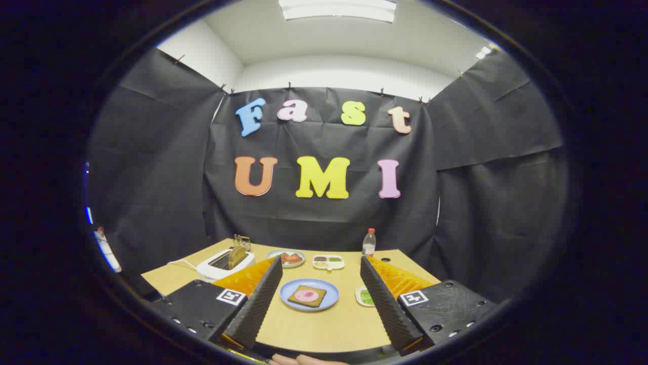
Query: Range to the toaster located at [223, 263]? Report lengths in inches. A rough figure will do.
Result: 13 inches
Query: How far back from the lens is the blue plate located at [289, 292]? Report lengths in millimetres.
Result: 439 millimetres
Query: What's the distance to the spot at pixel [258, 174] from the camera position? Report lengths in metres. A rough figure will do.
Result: 1.06 metres
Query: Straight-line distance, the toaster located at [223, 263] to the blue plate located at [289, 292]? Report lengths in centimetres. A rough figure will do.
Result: 26 centimetres
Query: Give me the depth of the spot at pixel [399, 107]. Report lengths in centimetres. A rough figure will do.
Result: 110 centimetres
